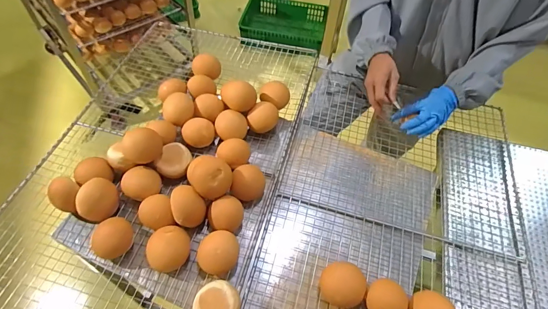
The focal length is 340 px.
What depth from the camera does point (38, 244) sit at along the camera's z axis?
0.673m

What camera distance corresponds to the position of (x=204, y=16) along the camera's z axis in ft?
8.121

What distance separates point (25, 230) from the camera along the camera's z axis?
68.8 cm

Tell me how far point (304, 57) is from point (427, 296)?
26.80 inches

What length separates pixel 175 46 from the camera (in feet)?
6.071

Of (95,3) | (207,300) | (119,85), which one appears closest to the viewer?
(207,300)

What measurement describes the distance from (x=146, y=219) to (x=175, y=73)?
1428 mm

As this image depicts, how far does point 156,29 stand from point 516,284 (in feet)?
5.774

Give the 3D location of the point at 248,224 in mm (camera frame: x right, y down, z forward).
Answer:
(-55, 147, 713)

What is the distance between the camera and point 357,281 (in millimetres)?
616

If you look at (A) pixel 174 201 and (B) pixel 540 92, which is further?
(B) pixel 540 92

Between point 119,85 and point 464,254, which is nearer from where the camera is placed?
point 464,254

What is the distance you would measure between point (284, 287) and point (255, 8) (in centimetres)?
221.4

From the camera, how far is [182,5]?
1.734 metres

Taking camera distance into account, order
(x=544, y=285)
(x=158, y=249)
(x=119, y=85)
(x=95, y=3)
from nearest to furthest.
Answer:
1. (x=158, y=249)
2. (x=544, y=285)
3. (x=95, y=3)
4. (x=119, y=85)

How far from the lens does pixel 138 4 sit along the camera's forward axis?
5.295ft

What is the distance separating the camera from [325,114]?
900mm

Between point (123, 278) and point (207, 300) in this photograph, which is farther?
point (123, 278)

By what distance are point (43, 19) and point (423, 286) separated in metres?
2.167

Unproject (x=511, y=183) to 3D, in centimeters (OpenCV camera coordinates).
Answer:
(56.3, 7.0, 80.2)

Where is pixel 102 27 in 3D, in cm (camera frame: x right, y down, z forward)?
(-77.9, -57.6, 153.5)

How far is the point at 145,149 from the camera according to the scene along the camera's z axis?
722 mm

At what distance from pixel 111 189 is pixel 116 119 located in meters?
1.069
